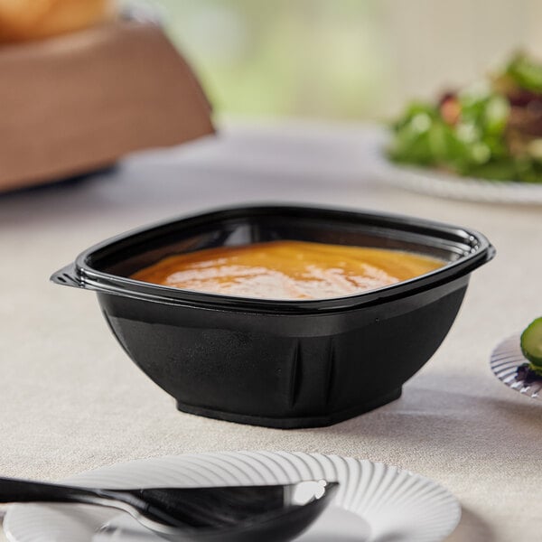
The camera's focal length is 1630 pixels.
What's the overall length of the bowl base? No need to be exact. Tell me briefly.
close to 9 cm
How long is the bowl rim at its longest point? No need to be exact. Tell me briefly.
Approximately 17 cm.
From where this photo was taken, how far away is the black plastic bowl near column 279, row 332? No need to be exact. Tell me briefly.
Roughly 62 cm.
